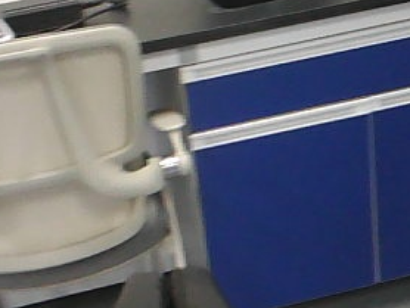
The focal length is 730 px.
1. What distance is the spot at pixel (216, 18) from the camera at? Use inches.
Along the camera's viewing axis, the spot at pixel (216, 18) is 57.8 inches out.
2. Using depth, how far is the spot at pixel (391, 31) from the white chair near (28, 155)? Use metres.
The distance from the spot at pixel (391, 31) to the white chair near (28, 155) is 0.778 metres.
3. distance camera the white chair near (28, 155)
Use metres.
The white chair near (28, 155) has a depth from the camera of 1.202 metres.
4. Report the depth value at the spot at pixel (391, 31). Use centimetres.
Seen from the camera, the spot at pixel (391, 31) lies at a depth of 149.6 centimetres.
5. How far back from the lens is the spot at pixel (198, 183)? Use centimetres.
From where the picture was taken, the spot at pixel (198, 183) is about 152.3 centimetres away.
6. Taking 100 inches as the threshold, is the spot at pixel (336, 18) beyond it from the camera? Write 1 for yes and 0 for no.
0
